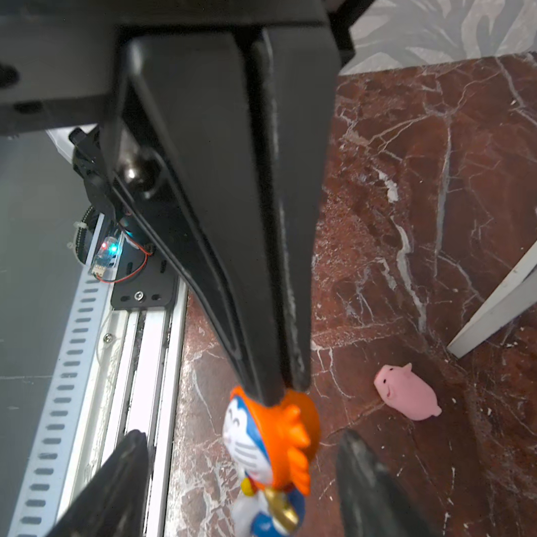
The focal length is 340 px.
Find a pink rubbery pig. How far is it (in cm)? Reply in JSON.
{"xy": [406, 390], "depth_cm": 27.5}
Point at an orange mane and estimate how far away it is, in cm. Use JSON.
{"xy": [282, 449], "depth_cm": 8.8}
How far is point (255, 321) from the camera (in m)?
0.077
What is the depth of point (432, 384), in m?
0.296
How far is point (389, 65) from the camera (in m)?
0.580
